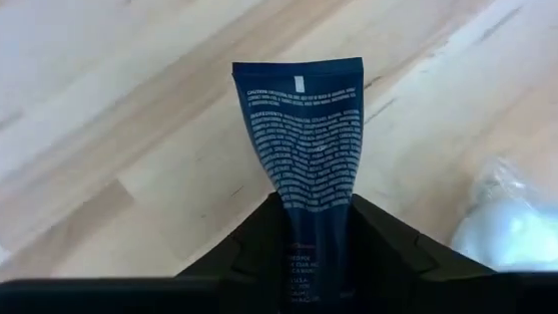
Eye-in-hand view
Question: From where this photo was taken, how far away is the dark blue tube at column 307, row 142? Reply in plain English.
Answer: Depth: 8.7 cm.

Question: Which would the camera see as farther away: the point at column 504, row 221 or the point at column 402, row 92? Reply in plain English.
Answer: That would be the point at column 402, row 92.

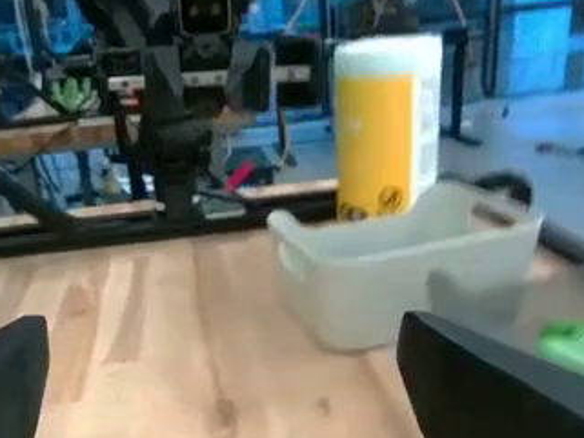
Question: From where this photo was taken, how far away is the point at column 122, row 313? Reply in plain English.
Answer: Depth: 54.4 cm.

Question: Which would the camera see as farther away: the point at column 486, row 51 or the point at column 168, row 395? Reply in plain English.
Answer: That would be the point at column 486, row 51.

